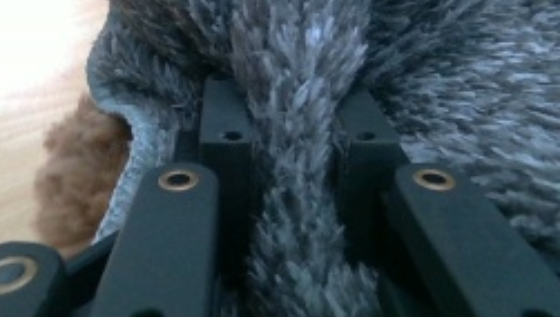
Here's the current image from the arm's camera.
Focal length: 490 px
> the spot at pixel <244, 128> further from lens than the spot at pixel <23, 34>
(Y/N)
N.
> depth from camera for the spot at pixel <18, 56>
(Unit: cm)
24.6 centimeters.
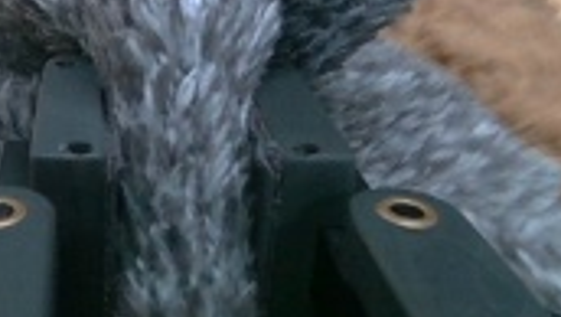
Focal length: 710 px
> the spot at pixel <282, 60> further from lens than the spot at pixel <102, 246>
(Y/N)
Y.
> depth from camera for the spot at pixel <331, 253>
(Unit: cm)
8.2 centimeters.
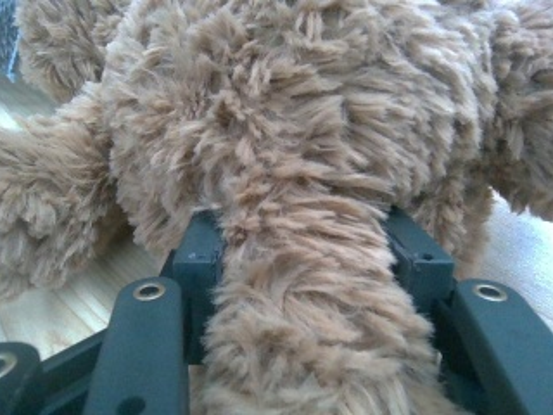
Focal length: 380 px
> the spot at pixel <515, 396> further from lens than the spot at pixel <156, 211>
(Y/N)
N.
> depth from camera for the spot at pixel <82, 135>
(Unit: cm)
12.8 centimeters.
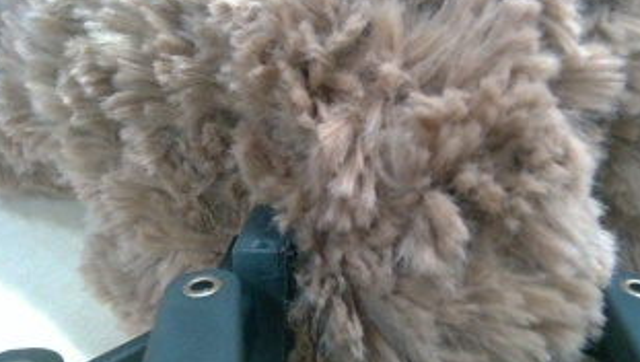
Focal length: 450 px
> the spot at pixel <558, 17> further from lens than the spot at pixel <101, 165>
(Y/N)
N.
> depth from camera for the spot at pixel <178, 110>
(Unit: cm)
9.0 centimeters.
